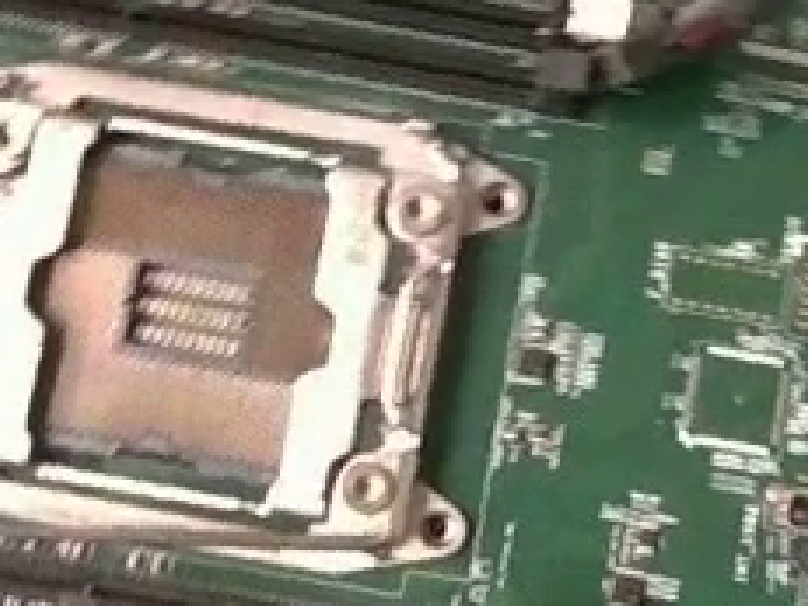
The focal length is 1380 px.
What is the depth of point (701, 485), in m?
0.23
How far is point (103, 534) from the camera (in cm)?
22.7
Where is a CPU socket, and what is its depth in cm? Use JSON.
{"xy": [190, 281], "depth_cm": 23.1}
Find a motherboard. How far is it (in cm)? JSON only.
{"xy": [113, 352], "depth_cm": 22.8}
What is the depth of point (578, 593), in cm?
22.9
